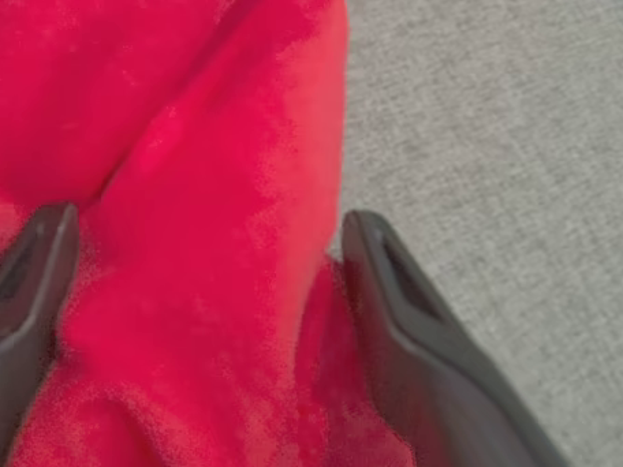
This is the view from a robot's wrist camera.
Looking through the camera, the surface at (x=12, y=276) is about 0.082 meters away.
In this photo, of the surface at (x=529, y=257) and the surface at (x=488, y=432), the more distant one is the surface at (x=529, y=257).
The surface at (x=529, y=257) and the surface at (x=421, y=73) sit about 0.043 meters from each other.
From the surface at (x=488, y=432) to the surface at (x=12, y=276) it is 0.059 meters.
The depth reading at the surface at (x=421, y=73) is 0.145 meters.
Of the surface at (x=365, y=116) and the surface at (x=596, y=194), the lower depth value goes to the surface at (x=365, y=116).
